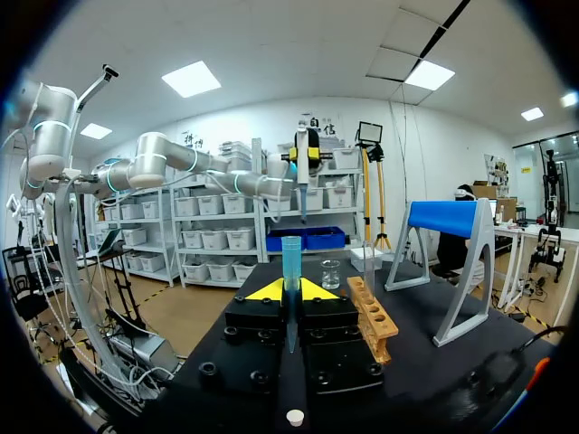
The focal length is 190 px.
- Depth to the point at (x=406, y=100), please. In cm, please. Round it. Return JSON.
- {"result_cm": 234}
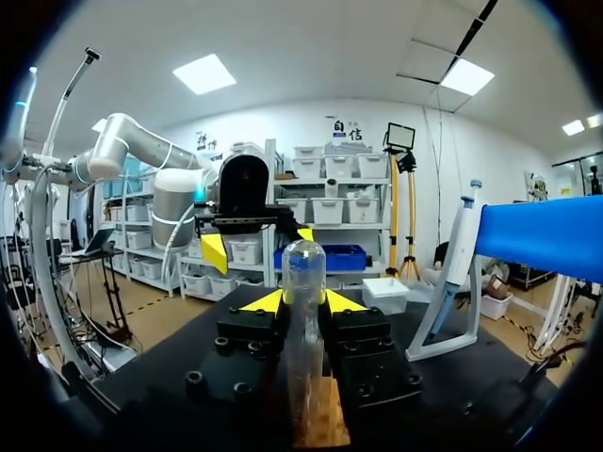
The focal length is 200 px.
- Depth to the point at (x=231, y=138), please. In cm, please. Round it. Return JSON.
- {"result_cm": 250}
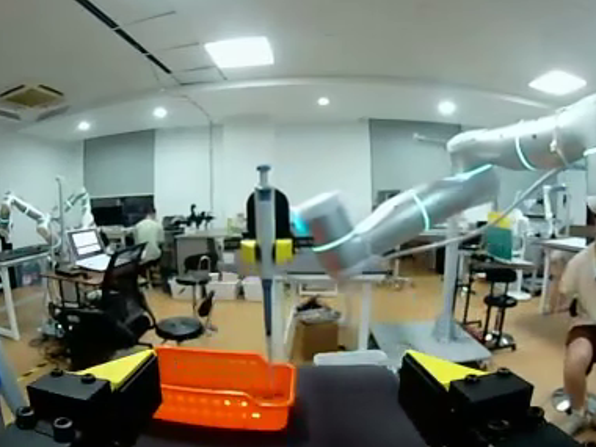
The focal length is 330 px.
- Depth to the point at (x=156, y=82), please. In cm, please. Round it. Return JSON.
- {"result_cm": 346}
